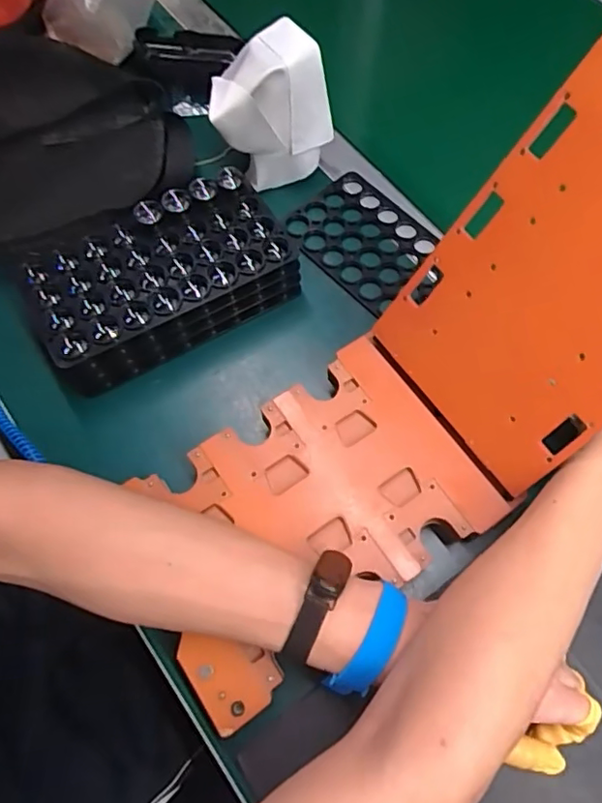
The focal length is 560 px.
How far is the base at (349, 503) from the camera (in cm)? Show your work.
Edge pixels: (179, 665), (456, 441)
Physical span ≈ 24.3 cm
Apparent span = √((456 − 179)² + (665 − 441)²) = 356 px
Distance from the camera = focal length × physical span / apparent span = 560 × 24.3 / 356 = 38.2 cm
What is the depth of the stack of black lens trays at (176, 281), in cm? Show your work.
Edge pixels: (35, 337), (274, 217)
Physical span ≈ 21.3 cm
Apparent span = √((274 − 35)² + (337 − 217)²) = 267 px
Distance from the camera = focal length × physical span / apparent span = 560 × 21.3 / 267 = 44.7 cm
